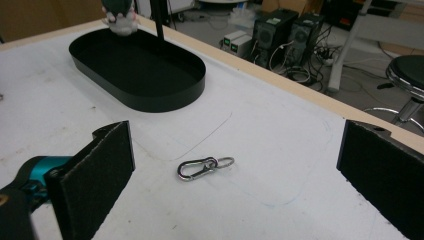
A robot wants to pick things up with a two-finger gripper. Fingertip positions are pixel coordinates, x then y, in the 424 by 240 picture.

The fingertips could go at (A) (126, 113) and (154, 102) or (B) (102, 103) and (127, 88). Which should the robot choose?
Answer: B

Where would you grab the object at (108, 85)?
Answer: [[109, 109], [133, 91]]

